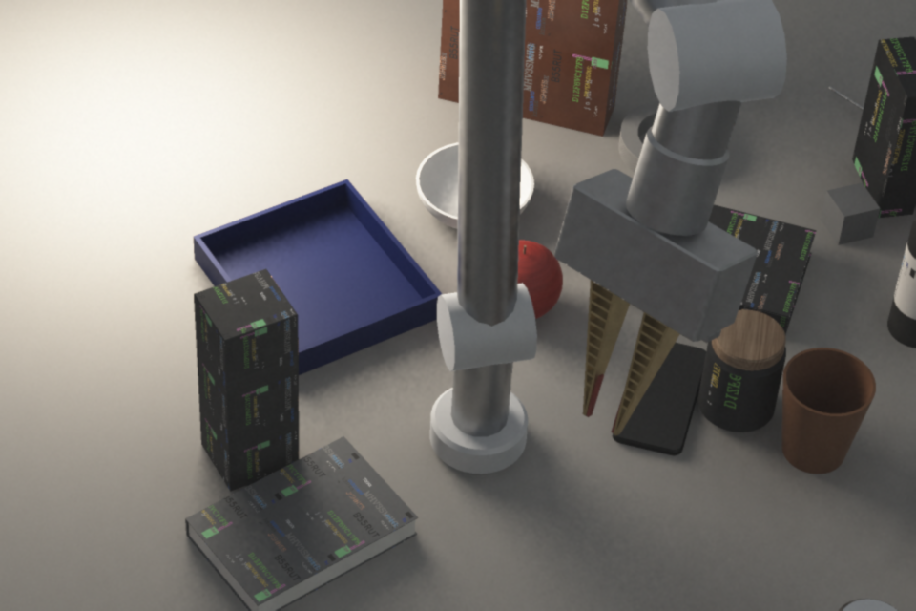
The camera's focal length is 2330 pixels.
Input: Quick one: the book @ x=301, y=527 nearer the lens than the point at x=524, y=115?
Output: yes
Input: what depth is the jar @ x=743, y=373 at
(Unit: meters) Number only.
Output: 2.24
Input: Which is further off, the point at x=659, y=244 or the point at x=197, y=276?
Output: point at x=197, y=276
Input: Which one is deeper in the image, the point at x=532, y=38 or the point at x=464, y=389?
Output: point at x=532, y=38
Input: what depth is the phone @ x=667, y=404 at
(Unit: meters) Number only.
Output: 2.31
Input: Compute the depth of the cup @ x=823, y=407 in camera coordinates. (Unit: meters) Number only.
Output: 2.29
Input: What's the depth to the point at x=585, y=39 (meters)? Number only.
Output: 2.51
Input: What's the z-distance of the point at x=436, y=404 from the camera (meters)? Number only.
Output: 2.26
